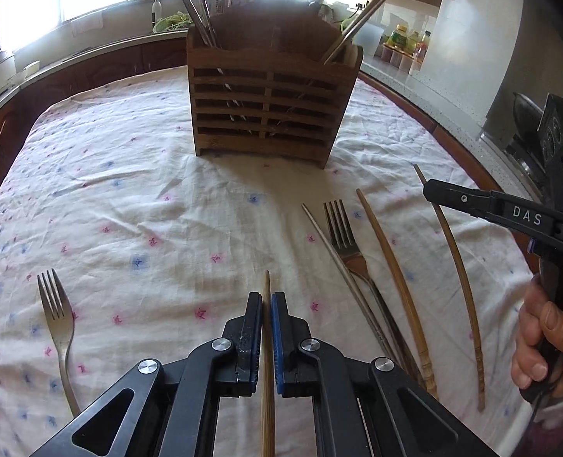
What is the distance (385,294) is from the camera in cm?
17.0

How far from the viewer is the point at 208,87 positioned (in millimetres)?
179

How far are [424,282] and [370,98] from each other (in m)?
0.45

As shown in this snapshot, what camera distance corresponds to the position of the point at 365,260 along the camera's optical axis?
18.7 cm

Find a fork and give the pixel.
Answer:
(343,240)

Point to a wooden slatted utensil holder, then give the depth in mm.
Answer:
[272, 104], 197 mm

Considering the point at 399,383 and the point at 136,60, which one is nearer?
the point at 399,383

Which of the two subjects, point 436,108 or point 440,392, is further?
point 436,108

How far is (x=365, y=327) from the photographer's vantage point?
5.97 inches

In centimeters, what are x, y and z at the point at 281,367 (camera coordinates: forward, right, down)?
(6.6, 0.1, 4.3)

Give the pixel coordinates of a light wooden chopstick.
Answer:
[266,391]

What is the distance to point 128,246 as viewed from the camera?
155mm

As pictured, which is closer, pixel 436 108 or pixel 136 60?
pixel 436 108

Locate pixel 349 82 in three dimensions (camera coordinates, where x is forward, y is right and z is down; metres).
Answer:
(0.177, 0.062, -0.129)

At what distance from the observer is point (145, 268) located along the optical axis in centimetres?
14.7

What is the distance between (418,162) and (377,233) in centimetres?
19.7

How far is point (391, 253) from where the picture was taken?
19.6 centimetres

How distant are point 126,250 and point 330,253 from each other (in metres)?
0.16

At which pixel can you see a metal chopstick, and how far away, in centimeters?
[351, 280], 17.1 centimeters

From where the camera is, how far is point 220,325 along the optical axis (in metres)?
0.14

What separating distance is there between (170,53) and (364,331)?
4.052 ft

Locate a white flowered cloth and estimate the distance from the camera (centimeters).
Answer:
[140,201], 18.2 centimeters
